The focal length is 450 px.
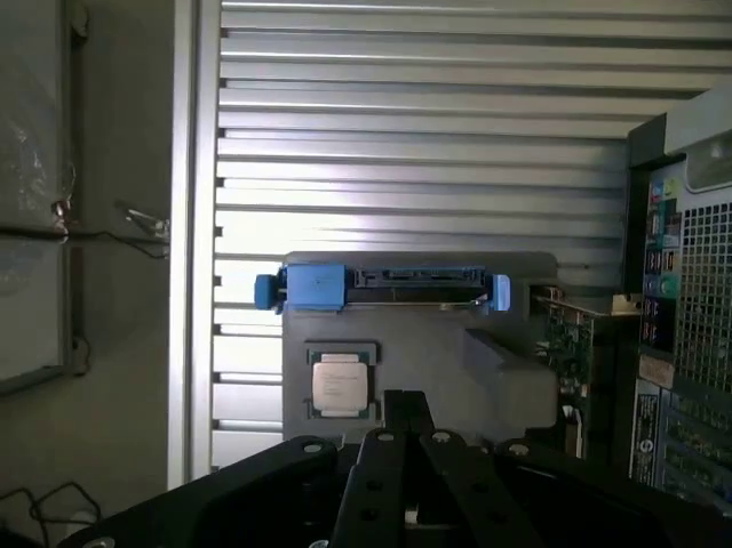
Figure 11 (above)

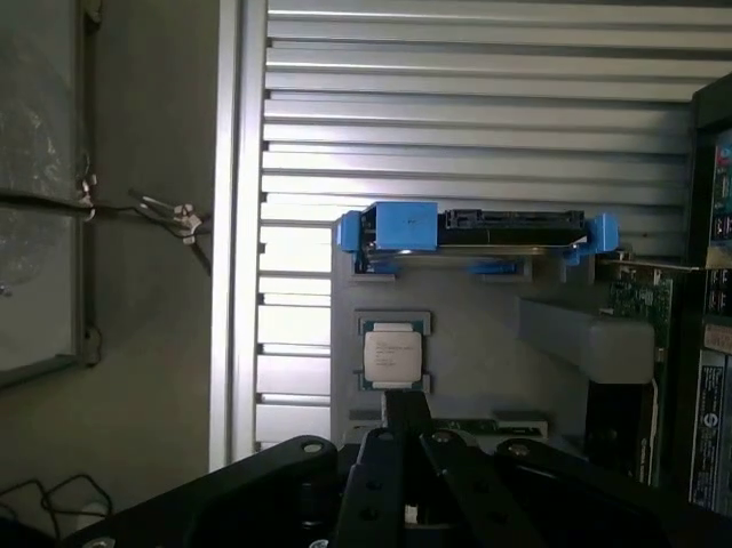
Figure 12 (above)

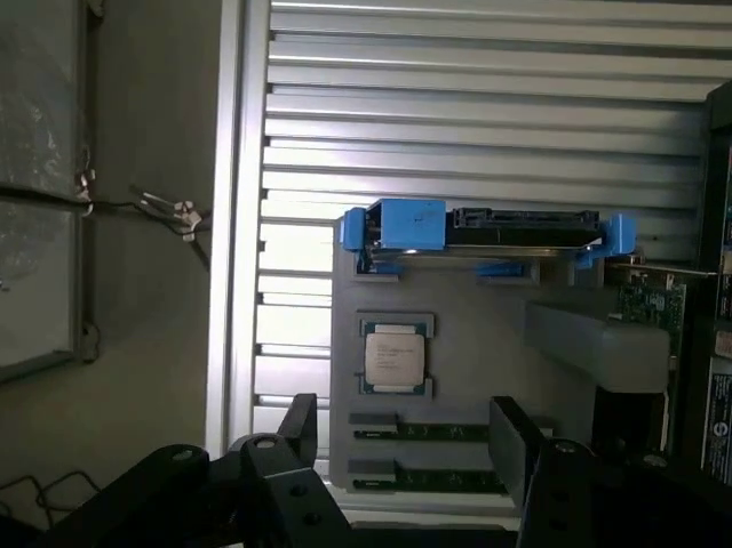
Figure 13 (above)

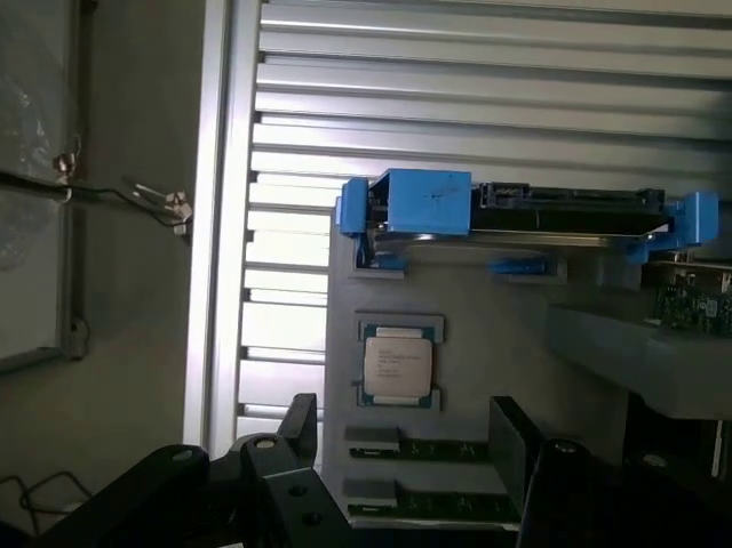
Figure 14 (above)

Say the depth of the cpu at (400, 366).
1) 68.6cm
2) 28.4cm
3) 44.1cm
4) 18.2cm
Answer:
2) 28.4cm
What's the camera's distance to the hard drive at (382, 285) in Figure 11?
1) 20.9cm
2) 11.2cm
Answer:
1) 20.9cm
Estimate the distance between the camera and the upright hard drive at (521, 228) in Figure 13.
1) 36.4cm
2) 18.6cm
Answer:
2) 18.6cm
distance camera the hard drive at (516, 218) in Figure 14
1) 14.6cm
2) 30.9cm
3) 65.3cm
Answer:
1) 14.6cm
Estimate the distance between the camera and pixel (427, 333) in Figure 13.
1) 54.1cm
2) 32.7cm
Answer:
2) 32.7cm
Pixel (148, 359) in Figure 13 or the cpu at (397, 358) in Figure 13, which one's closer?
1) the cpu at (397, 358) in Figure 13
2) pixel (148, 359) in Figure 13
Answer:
1) the cpu at (397, 358) in Figure 13
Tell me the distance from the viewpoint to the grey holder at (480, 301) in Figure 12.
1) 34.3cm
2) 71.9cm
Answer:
1) 34.3cm
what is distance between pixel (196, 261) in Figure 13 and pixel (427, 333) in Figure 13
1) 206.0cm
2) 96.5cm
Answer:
2) 96.5cm
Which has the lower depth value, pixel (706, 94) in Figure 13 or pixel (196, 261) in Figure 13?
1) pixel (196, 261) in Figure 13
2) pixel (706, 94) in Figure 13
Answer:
2) pixel (706, 94) in Figure 13
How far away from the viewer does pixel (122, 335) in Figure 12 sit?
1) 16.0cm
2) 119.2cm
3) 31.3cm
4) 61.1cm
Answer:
2) 119.2cm
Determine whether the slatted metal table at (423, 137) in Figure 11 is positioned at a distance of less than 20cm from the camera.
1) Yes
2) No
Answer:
2) No
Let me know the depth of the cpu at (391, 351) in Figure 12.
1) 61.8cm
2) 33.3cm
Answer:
2) 33.3cm
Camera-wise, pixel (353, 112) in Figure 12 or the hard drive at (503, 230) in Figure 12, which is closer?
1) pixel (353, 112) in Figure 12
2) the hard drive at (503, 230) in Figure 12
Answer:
2) the hard drive at (503, 230) in Figure 12
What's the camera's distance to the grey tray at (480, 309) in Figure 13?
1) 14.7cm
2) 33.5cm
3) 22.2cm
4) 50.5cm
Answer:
2) 33.5cm
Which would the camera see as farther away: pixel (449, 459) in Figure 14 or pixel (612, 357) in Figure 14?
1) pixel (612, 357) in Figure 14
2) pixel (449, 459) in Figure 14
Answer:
2) pixel (449, 459) in Figure 14
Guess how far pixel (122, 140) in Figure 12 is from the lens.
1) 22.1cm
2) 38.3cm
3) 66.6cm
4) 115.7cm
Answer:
4) 115.7cm
